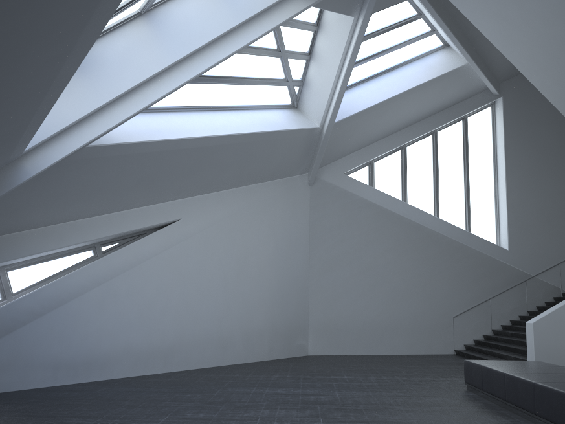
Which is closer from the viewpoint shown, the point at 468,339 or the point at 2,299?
the point at 2,299

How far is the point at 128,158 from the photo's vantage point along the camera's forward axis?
468 inches

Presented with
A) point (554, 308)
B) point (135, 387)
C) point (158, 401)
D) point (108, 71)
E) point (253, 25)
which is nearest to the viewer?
point (158, 401)

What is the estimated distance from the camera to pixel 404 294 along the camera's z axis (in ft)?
64.1

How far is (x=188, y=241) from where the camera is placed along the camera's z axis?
46.6 feet

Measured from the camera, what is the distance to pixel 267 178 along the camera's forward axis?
680 inches

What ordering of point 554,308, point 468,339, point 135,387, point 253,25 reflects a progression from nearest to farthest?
point 135,387, point 253,25, point 554,308, point 468,339

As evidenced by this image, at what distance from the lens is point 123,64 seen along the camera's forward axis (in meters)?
10.3

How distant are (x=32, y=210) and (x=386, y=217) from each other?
12.2 meters

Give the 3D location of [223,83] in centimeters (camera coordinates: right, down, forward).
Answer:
(-146, -317, 1433)

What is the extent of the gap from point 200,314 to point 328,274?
5870 mm

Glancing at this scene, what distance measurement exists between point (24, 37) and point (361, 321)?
53.6 ft

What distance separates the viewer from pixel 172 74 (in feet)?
35.6

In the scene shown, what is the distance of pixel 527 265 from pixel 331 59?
11.0 meters

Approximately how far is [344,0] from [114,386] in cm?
1000

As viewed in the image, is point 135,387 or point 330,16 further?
point 330,16

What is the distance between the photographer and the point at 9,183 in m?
9.57

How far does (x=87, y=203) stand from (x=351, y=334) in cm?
1029

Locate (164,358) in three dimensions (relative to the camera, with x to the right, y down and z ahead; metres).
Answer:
(-2.72, 3.39, 13.25)

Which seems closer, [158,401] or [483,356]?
[158,401]

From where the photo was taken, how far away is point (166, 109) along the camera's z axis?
1337 centimetres

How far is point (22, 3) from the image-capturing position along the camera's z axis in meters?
3.44

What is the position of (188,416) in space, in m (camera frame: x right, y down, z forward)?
(-1.32, 2.87, 8.04)
